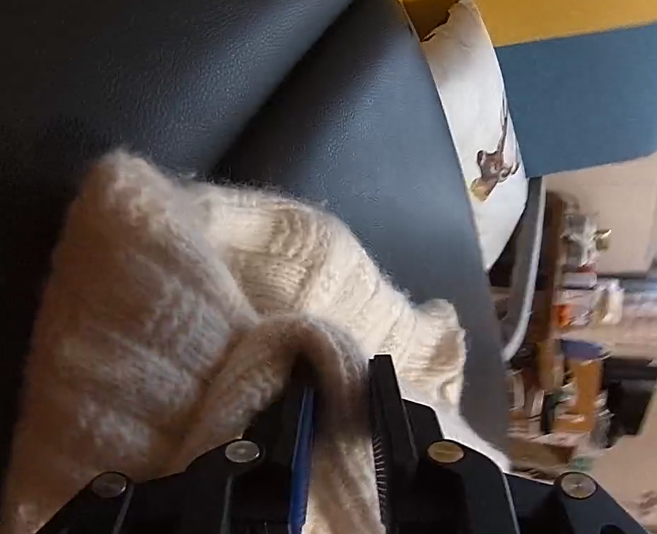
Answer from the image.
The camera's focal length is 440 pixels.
Prompt: For this image, is the cream knit sweater at x=170, y=319 less than 0.05 m away from the camera?
Response: no

Prompt: checking depth order, the point at x=13, y=144 or the point at x=239, y=174 nearer the camera?
Response: point at x=13, y=144

Prompt: Say the depth of the point at x=513, y=483. Give it in m.
Response: 0.073

Prompt: distance from camera to the point at x=362, y=213, in m?
Response: 0.244

Prompt: Checking: how far is the point at x=582, y=402 from my camera right now, in m?
Response: 1.960

Prompt: distance from the point at x=582, y=402 to the cream knit sweater at x=170, y=319, in m?
Response: 2.428

Prompt: What is the distance between the camera and the point at x=51, y=223, in m?
Response: 0.104

